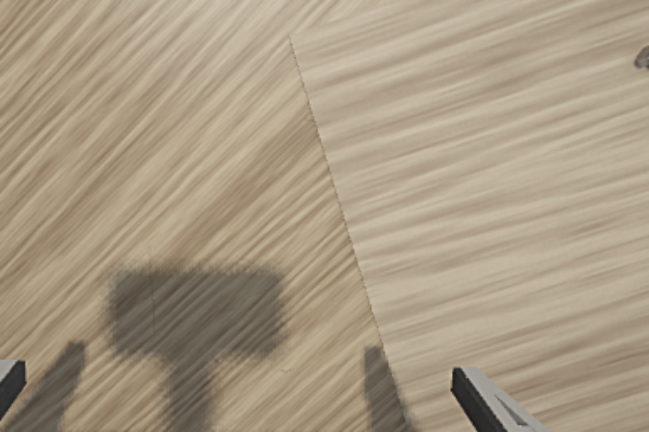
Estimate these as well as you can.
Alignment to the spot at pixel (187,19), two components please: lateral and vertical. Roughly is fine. left 2 cm, then up 9 cm
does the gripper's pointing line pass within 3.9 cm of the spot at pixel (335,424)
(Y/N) N
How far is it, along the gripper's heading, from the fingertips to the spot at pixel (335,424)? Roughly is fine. approx. 13 cm
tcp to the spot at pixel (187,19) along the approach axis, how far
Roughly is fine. approx. 13 cm
